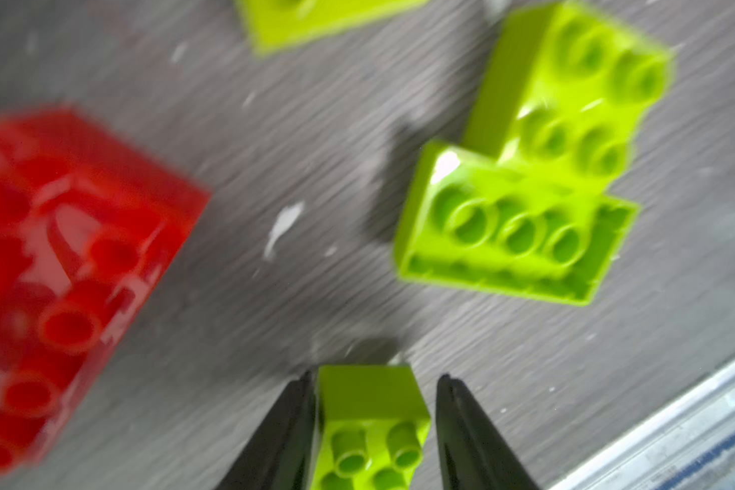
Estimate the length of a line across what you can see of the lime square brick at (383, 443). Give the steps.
True size ≈ 2.7 cm
Edge pixels: (321, 439), (423, 447)
Size in the image = √((423 − 321)² + (447 − 439)²) = 102 px
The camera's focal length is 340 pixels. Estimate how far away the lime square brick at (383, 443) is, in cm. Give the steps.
Distance from the camera = focal length × true size ÷ size in the image = 340 × 2.7 ÷ 102 = 9.0 cm
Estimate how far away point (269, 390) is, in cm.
10.2
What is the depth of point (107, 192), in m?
0.057
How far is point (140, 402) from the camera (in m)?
0.093
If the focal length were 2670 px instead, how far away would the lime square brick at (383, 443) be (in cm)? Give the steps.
Distance from the camera = focal length × true size ÷ size in the image = 2670 × 2.7 ÷ 102 = 70.7 cm
